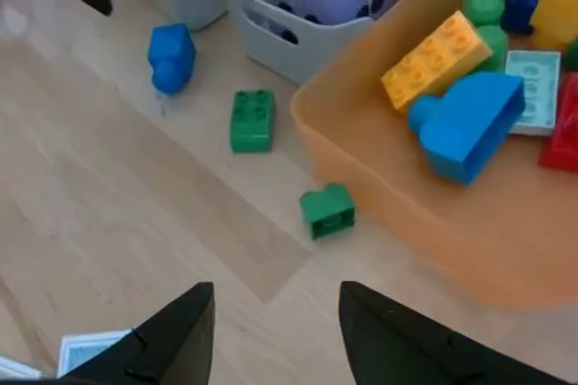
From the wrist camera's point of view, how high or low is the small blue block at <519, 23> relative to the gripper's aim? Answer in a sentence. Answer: The gripper's vertical error to the small blue block at <519, 23>, expressed in its own frame, is 9.4 cm up.
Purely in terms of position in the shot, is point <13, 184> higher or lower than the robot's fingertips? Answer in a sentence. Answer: Point <13, 184> is higher in the shot.
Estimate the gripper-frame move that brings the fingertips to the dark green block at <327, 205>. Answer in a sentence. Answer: In the end effector's own frame, reaching the dark green block at <327, 205> takes a move of 4.7 cm right, 2.1 cm down and 15.2 cm forward.
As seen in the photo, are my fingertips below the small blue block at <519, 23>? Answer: Yes.
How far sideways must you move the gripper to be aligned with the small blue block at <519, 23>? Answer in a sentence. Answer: Compared with the fingertips, the small blue block at <519, 23> sits off to the side by 19.8 cm right.
